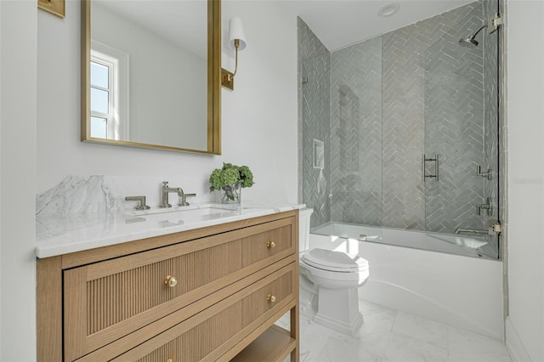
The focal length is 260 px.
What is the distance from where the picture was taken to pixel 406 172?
113 inches

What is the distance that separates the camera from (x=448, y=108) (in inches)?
104

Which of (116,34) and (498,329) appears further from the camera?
(498,329)

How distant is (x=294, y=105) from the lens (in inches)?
98.5

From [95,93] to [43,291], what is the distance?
86 centimetres

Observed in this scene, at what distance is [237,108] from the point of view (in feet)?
5.94

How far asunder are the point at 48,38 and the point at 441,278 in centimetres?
261

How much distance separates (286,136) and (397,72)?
5.32 ft

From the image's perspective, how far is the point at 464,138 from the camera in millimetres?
2541

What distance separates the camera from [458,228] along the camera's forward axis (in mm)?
2508

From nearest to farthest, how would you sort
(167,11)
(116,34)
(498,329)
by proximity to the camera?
(116,34) → (167,11) → (498,329)

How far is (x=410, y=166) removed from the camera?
9.33 feet

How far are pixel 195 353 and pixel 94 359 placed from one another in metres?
0.33

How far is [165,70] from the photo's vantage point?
1.37 metres

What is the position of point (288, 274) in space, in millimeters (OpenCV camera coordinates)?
(85, 483, 1317)

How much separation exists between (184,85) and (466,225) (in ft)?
9.06

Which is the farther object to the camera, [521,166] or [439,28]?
[439,28]

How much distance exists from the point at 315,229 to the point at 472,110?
1922 millimetres

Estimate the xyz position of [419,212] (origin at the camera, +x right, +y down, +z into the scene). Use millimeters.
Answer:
(1595, 345, 2768)

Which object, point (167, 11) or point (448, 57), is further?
point (448, 57)

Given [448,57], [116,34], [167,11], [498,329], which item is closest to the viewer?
[116,34]

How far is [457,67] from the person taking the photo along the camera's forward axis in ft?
8.36

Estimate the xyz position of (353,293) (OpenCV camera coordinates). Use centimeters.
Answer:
(57, 80, 181)
